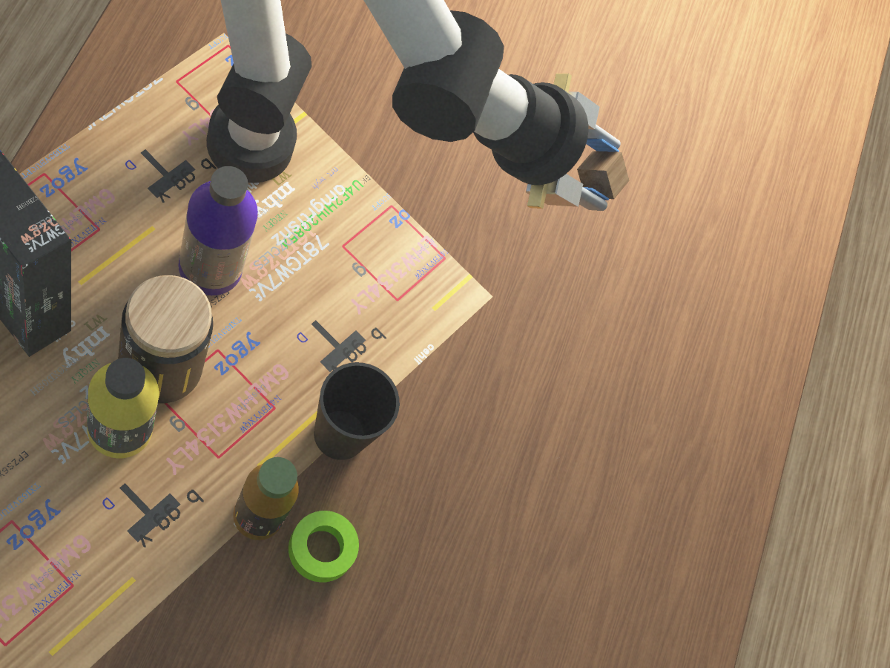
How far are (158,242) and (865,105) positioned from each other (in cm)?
80.9

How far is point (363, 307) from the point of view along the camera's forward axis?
49.26 inches

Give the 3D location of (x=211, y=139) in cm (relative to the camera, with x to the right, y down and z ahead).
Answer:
(-21.7, -18.1, 124.3)

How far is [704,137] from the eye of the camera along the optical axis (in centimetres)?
143.0

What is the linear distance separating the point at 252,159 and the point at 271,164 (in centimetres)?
1.9

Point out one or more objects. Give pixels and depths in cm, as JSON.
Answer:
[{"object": "cup", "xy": [354, 409], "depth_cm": 119.4}]

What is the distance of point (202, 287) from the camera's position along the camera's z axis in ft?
3.947

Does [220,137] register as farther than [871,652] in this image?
No

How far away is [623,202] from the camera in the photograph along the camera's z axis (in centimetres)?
137.1

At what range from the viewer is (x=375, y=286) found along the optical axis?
4.143ft

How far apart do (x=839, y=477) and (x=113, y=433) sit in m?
1.545

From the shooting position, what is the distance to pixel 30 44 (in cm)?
221.4

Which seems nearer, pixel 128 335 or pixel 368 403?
pixel 128 335

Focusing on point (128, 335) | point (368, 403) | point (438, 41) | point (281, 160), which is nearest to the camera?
point (438, 41)

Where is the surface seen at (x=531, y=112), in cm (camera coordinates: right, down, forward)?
(6.5, -16.5, 99.7)

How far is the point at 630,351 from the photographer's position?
130.6 cm

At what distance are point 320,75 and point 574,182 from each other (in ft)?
1.217

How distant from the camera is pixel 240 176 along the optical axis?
1089mm
